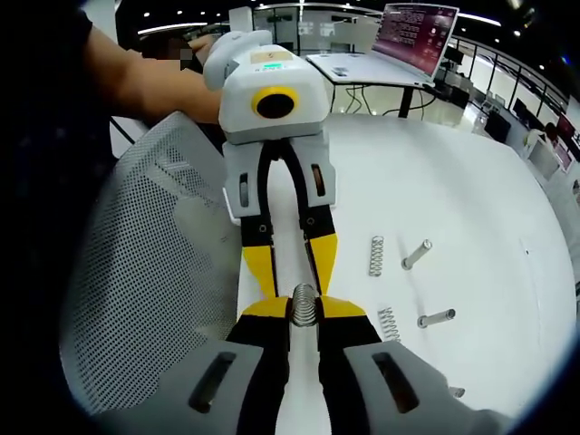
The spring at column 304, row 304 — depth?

0.117 meters

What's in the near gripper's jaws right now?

A small metal coil spring

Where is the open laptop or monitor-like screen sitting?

The screen is on a white table at the back, beyond the main work surface.

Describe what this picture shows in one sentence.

Two grippers with black and yellow fingers meet at a coil spring over a white table with more springs and metal pins, in an office-like room.

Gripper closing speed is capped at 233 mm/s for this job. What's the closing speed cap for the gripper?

The gripper closing speed is capped at 233 mm/s.

